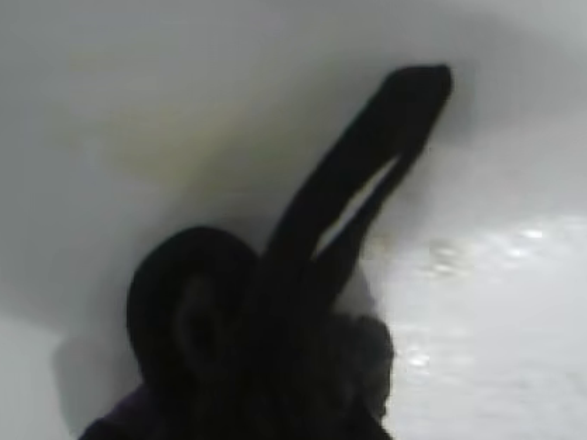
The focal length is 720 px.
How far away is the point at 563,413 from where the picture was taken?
0.456 feet

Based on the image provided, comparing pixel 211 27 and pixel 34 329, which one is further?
pixel 34 329

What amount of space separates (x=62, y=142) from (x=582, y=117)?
8.1 cm

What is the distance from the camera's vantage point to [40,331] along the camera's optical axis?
13.2 cm

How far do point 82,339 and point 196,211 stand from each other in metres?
0.035

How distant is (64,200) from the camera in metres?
0.120

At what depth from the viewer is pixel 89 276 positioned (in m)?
0.127

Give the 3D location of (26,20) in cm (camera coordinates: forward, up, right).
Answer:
(10.6, 2.9, -3.9)

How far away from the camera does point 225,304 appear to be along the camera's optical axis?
0.125m

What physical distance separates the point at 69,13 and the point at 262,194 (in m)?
0.041

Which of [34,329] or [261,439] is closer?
[261,439]

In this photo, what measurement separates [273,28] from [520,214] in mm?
51

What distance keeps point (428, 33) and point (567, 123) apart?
0.026 metres

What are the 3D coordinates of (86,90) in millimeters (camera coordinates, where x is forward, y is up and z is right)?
(111, 20, -32)

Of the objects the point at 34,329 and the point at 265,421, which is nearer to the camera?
the point at 265,421

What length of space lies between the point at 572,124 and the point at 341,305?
0.047 m

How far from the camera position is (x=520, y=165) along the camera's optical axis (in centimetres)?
11.8

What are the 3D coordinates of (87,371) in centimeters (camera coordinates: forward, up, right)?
(13.7, -2.9, -4.0)

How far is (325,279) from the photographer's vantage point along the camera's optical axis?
12.6 cm

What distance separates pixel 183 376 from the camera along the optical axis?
0.420 ft

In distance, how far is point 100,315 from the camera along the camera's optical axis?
131 millimetres
